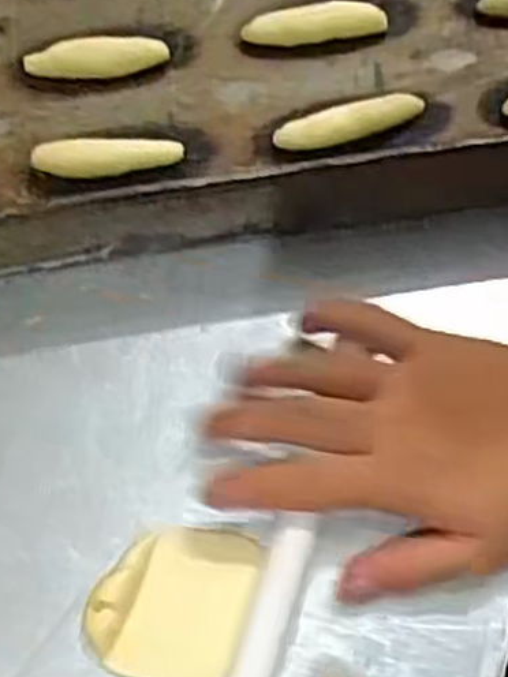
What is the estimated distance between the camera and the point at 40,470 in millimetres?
428

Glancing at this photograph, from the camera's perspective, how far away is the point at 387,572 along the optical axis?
39.9 cm

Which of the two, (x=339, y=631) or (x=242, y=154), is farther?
(x=242, y=154)

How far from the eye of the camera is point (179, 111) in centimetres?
49.4

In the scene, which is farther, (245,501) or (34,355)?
(34,355)

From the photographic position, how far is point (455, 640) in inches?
15.79

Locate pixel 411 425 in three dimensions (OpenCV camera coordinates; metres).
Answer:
(0.063, 0.035, 0.399)

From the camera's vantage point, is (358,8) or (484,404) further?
(358,8)

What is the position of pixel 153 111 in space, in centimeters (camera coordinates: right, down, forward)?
(-4.8, -10.9, 49.3)

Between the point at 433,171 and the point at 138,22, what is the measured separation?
6.92 inches

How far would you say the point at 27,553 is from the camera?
416 millimetres

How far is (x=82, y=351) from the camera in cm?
44.6

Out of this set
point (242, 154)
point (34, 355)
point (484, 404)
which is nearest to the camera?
point (484, 404)

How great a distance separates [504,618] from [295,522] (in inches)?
3.74

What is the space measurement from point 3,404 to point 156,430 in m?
0.07

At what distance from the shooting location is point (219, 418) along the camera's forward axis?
42.2cm

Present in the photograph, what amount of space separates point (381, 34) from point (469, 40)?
0.142 feet

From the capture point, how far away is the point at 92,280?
461mm

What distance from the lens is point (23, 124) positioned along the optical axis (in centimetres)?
49.4

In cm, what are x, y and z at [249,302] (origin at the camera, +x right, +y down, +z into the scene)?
(-0.2, -1.6, 46.4)

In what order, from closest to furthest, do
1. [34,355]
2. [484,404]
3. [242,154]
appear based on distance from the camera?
[484,404] < [34,355] < [242,154]

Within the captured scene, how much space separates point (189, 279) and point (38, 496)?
0.12 metres

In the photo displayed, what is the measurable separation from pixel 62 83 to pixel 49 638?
26.6 centimetres
